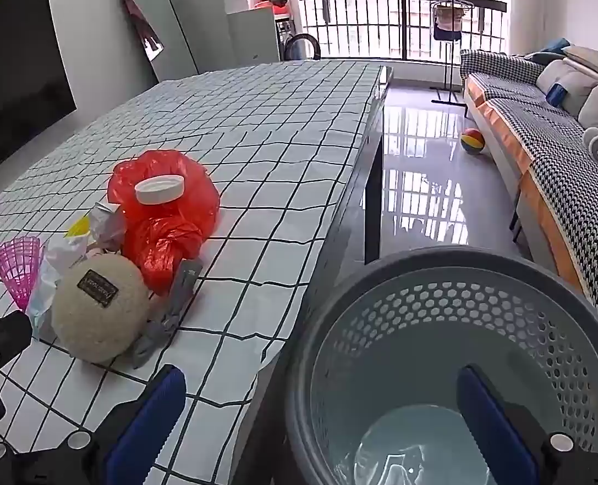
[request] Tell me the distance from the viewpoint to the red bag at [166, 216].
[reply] approx. 0.25 meters
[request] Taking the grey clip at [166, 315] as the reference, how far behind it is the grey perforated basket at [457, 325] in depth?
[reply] approx. 0.11 meters
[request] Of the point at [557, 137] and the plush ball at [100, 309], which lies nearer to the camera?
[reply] the plush ball at [100, 309]
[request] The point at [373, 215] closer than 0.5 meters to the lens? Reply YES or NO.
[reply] NO
